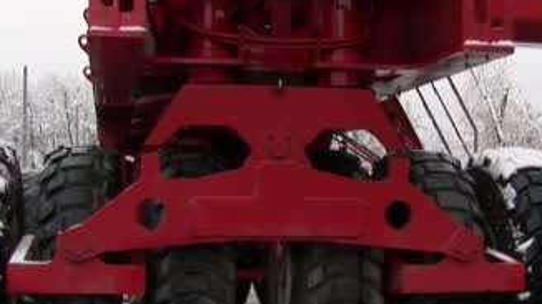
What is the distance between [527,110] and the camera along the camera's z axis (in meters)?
59.7

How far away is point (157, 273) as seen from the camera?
497cm

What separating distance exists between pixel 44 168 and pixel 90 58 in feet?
3.06

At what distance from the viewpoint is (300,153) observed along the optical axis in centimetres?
493

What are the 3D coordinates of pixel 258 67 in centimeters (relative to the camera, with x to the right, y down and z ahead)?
(-6, -44, 525)

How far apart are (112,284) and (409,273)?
1.43 m

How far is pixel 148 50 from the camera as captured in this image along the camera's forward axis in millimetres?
5019

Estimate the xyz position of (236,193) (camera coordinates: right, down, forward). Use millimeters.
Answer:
(-163, 199, 4819)

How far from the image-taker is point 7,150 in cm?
567

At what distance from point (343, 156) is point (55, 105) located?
245ft

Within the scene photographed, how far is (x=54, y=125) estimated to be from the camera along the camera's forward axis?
255 ft

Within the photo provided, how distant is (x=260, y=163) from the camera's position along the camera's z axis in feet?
15.9

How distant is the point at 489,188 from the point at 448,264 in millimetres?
1150

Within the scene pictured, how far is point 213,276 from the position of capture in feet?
16.3

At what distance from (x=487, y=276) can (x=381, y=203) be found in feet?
2.08

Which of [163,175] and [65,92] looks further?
[65,92]

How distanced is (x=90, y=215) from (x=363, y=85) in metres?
1.67

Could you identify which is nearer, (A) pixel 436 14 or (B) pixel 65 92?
(A) pixel 436 14

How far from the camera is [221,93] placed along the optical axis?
4964 mm

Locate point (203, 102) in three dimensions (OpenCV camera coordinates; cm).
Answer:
(-33, -24, 496)
